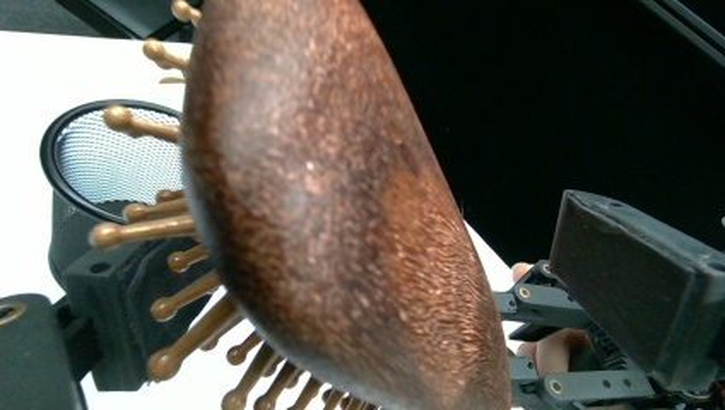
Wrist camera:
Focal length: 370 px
**Question:** Looking from the camera, how much further away is the spot at 111,23 than the cup at 93,163 (inches)? Round it. Number only.
**Answer:** 20

**Question:** Looking from the camera, how much further away is the spot at 671,163 than the spot at 594,240 (inches)? Round it. Number only.
**Answer:** 23

**Question:** Looking from the camera, how much further away is the spot at 53,277 than the spot at 520,361 (inches)? Round it. Number only.
**Answer:** 3

**Question:** Looking from the camera, how much further away is the spot at 474,103 than the spot at 621,144 (inches)? Round it. Number only.
**Answer:** 7

**Question:** How far would I have to move to get from the cup at 93,163 to the spot at 474,103 in a straight line (inches)? Round it. Number only.
**Answer:** 33

**Question:** Estimate, in the real 3D scene, the distance from the spot at 671,163 to the spot at 621,144. Report lengths in inches. Round it. Number only.
**Answer:** 3

